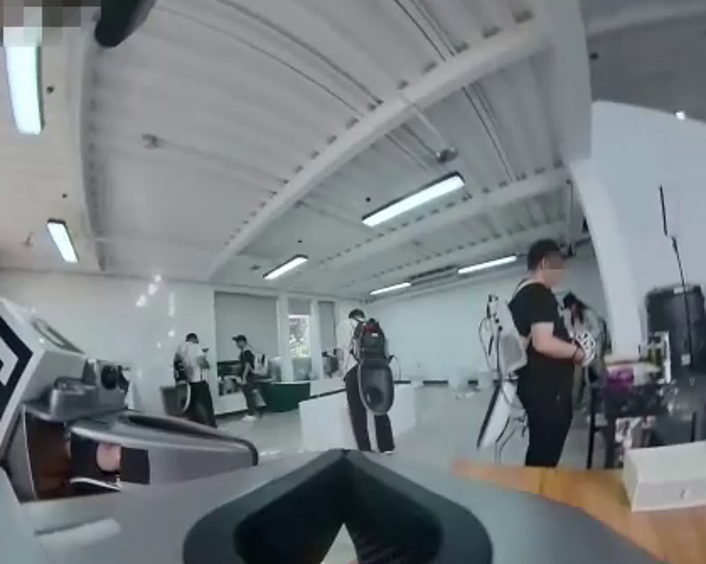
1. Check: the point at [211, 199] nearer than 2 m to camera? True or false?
false
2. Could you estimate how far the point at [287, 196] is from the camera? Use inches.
Somewhere near 103.4 in.
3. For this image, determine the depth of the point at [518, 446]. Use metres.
1.957 m or so.
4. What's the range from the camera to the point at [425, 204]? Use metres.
Depth: 3.435 m.
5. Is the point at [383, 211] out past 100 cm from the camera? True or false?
true
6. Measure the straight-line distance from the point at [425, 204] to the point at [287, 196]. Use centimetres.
It's about 185.9 cm.
